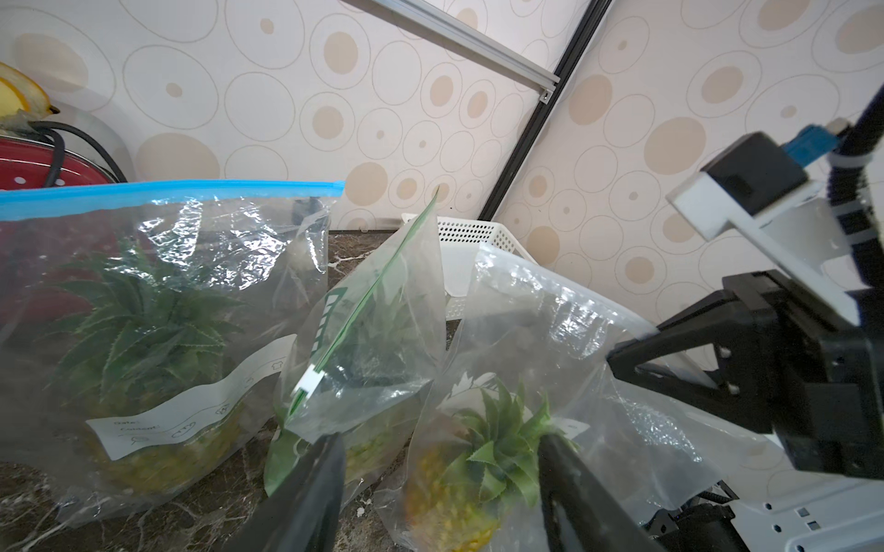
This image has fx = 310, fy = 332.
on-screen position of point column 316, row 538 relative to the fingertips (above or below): below
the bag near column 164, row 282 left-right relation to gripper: left
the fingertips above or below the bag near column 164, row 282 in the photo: below
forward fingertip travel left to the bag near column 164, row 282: 10 cm
